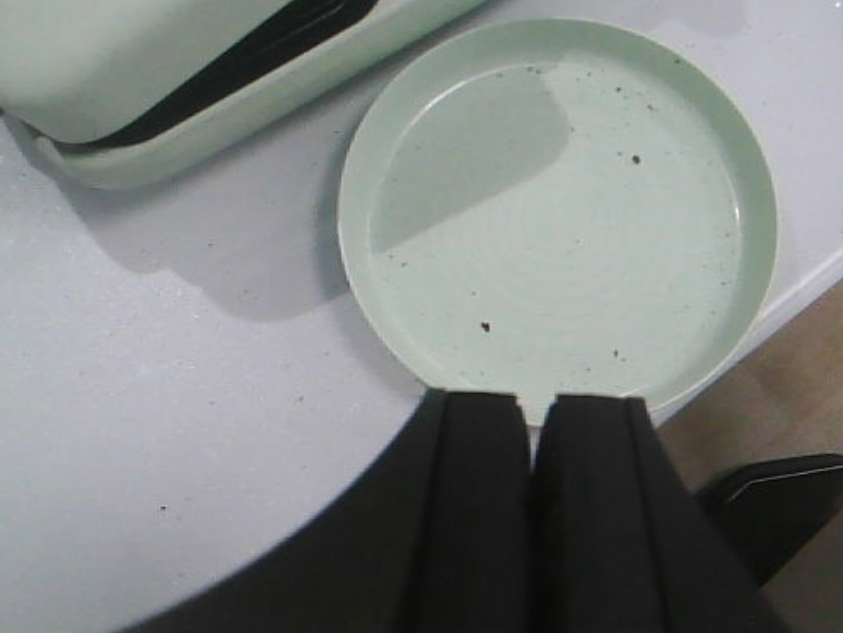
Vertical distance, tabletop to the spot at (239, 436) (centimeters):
0
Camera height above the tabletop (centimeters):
34
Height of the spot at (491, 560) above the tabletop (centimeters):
26
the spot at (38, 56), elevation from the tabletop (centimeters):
10
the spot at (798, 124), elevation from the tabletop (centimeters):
0
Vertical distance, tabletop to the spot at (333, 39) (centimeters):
6
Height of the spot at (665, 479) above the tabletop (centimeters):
24
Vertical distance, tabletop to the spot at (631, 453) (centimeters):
24
